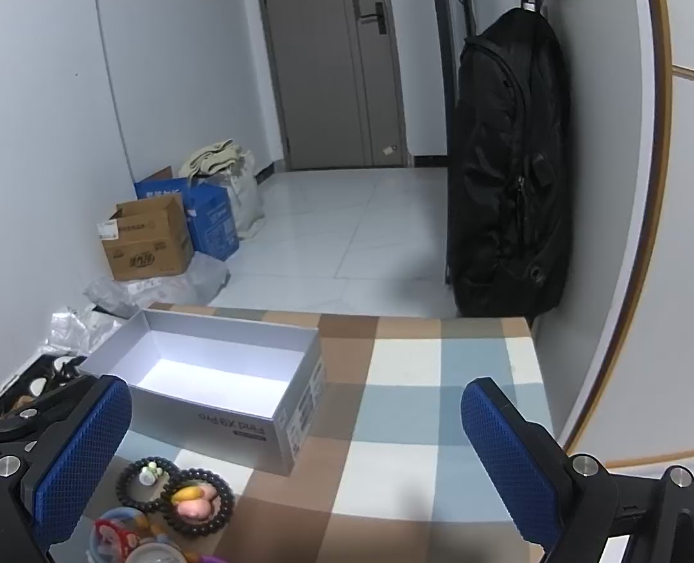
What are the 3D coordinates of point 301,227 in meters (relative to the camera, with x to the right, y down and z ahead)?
(-0.202, -0.241, 1.747)

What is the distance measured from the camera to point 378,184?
2.219 meters

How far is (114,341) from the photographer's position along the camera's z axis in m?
0.302

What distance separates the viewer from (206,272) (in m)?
1.245

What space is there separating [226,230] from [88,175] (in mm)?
581

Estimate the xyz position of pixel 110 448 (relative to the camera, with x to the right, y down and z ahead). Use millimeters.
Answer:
(-58, 43, 80)

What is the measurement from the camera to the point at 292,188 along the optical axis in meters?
2.264

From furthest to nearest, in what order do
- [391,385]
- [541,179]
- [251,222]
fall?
[251,222]
[541,179]
[391,385]

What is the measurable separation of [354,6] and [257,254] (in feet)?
5.519

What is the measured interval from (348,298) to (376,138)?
1.563 metres

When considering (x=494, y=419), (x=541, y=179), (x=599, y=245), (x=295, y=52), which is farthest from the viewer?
(x=295, y=52)

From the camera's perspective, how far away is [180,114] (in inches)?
60.73

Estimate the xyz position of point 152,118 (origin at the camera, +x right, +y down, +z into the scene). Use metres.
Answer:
(-0.774, -0.660, 1.363)

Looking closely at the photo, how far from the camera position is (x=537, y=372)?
30.8 cm

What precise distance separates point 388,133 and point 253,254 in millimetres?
1364

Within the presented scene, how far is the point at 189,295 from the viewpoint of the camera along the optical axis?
1143 mm

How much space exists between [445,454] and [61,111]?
1309mm

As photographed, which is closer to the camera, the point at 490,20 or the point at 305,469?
the point at 305,469

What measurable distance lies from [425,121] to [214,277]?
1.721 metres

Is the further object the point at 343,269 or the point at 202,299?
the point at 343,269

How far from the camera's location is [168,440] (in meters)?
0.269

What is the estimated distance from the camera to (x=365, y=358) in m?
0.355
